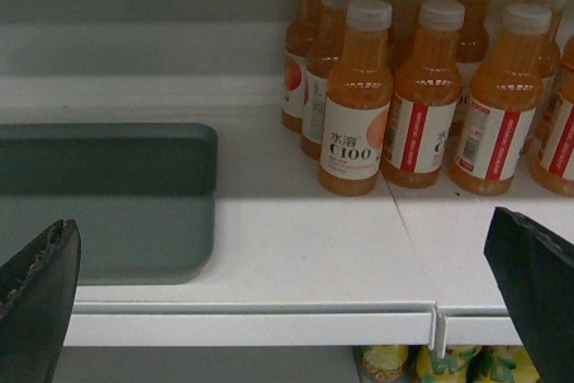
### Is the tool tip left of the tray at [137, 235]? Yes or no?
no

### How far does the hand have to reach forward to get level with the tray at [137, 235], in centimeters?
about 27.6 cm

